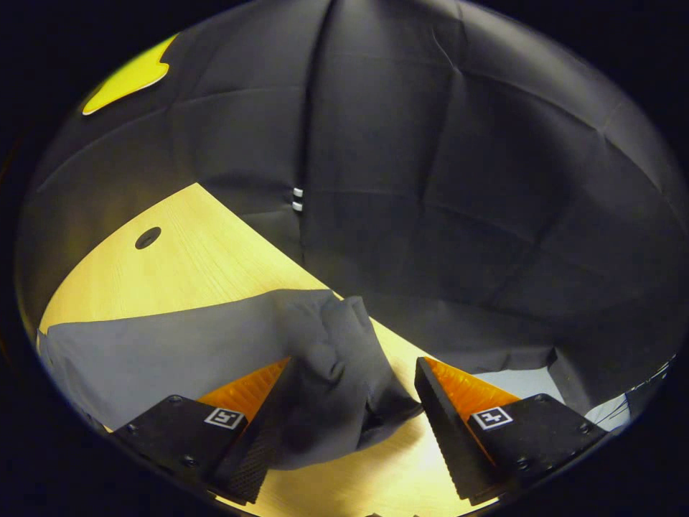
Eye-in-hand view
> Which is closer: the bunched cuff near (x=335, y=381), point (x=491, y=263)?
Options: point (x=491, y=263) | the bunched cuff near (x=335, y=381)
the bunched cuff near (x=335, y=381)
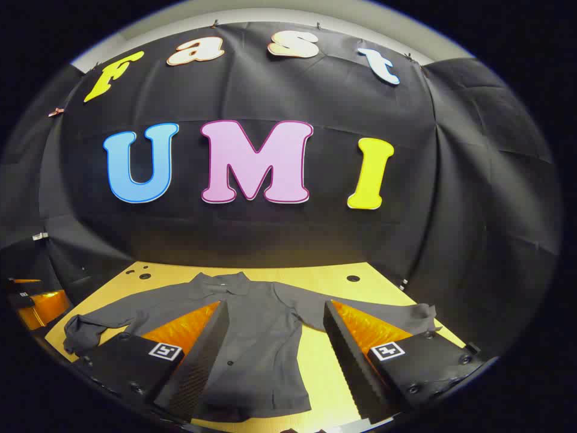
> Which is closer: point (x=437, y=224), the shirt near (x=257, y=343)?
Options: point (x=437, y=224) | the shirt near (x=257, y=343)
the shirt near (x=257, y=343)
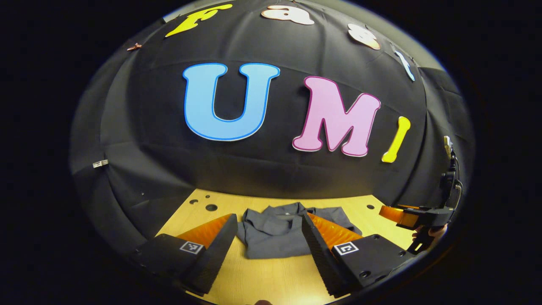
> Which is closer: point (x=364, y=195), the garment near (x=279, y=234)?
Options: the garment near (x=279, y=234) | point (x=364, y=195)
the garment near (x=279, y=234)
